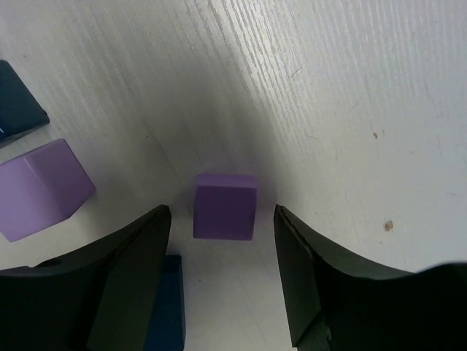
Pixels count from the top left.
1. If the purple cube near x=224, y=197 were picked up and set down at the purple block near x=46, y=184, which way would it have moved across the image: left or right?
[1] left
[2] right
[1]
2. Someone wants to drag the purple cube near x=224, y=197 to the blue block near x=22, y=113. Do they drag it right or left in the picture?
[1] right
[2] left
[2]
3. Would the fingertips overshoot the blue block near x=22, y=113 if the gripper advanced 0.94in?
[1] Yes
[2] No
[1]
